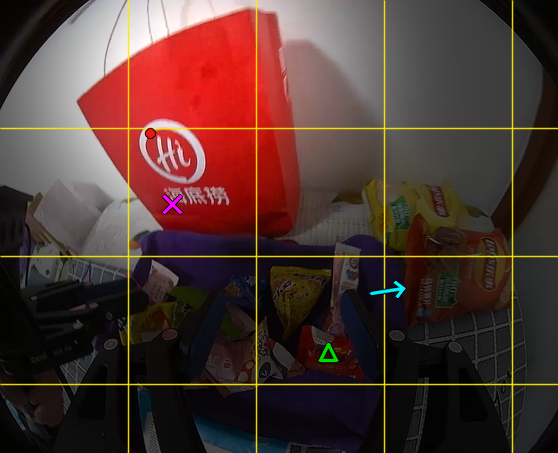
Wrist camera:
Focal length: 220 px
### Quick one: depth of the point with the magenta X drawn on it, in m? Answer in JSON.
{"estimate_m": 0.265}

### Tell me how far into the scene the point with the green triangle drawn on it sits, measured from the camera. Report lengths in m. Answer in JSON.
{"estimate_m": 0.171}

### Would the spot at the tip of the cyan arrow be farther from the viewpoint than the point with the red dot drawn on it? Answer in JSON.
{"estimate": true}

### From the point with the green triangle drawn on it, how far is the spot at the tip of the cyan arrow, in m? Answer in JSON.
{"estimate_m": 0.103}

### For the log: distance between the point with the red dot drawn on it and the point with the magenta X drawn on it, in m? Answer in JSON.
{"estimate_m": 0.117}

